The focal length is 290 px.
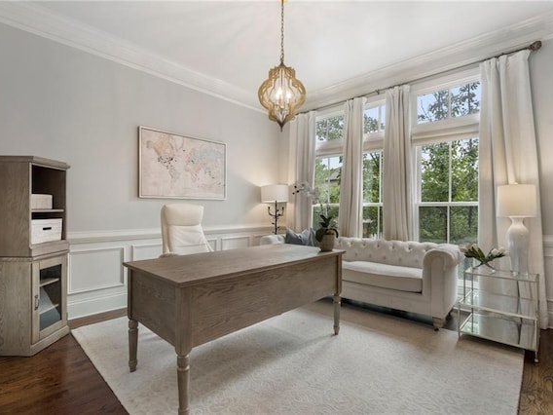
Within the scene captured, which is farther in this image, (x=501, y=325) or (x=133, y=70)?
(x=133, y=70)

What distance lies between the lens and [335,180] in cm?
457

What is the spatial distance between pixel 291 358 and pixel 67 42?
362cm

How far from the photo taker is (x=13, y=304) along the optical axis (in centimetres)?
220

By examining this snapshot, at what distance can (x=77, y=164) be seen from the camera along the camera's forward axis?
9.62 ft

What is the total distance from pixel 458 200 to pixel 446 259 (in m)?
1.11

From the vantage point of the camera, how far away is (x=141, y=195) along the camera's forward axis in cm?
339

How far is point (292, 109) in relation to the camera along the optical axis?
2.50 meters

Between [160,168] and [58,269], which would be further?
[160,168]

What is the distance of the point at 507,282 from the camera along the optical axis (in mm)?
2832

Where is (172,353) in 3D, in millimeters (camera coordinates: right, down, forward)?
(-804, 1129, 2215)

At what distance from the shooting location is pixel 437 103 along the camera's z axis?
356cm

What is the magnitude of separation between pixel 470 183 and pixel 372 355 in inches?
92.9

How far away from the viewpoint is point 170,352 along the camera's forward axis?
87.7 inches

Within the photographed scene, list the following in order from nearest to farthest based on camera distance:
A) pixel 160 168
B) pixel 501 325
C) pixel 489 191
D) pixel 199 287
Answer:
pixel 199 287, pixel 501 325, pixel 489 191, pixel 160 168

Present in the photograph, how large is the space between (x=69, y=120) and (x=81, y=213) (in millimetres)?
948

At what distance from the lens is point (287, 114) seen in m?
2.48

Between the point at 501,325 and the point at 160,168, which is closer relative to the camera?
the point at 501,325

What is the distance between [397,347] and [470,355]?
524 mm

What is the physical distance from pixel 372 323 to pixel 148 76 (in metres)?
3.74

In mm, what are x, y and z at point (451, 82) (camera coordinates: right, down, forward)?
(2091, -1497, 3418)

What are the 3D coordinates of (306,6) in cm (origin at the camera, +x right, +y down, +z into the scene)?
(26, -179, 254)

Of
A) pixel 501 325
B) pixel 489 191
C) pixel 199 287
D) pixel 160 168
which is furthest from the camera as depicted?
pixel 160 168
